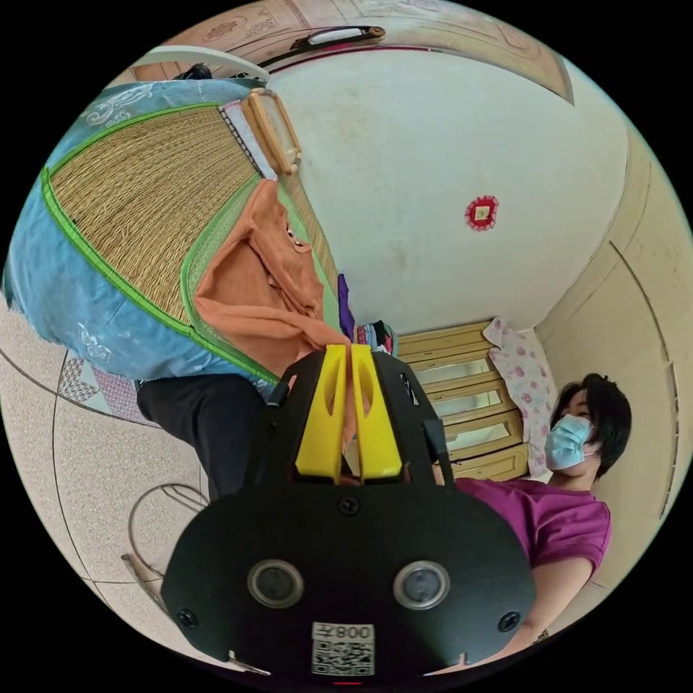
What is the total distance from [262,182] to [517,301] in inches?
117.92

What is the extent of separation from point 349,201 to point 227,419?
1.383 meters

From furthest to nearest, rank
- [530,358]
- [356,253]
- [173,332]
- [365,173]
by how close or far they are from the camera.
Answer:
[530,358]
[356,253]
[365,173]
[173,332]

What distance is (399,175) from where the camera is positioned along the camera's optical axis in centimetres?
94.8

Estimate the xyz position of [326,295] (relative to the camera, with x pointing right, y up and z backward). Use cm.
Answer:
(-14.3, 36.1, -126.0)

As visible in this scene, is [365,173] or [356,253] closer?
[365,173]

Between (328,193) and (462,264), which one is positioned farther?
(462,264)

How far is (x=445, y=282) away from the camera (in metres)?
1.846

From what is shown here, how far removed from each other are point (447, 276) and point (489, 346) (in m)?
1.252

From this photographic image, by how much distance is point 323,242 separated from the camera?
1283mm

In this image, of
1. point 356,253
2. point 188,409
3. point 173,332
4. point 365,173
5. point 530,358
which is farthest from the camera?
point 530,358

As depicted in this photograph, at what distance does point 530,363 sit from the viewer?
2064 millimetres

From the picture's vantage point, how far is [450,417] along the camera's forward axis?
2202mm

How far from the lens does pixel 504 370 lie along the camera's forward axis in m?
2.141

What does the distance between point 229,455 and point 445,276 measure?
6.839 ft

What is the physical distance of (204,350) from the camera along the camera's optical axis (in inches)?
12.94

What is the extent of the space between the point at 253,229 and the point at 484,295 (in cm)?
243.8

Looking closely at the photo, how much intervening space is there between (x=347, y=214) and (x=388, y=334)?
4.380 ft

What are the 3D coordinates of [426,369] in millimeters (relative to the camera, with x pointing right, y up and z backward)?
(983, -225, -2471)

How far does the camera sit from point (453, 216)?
1.191m

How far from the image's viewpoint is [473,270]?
167.3cm

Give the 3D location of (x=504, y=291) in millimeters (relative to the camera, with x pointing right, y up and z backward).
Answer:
(1854, 719, -1942)

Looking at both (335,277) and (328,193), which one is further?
(335,277)
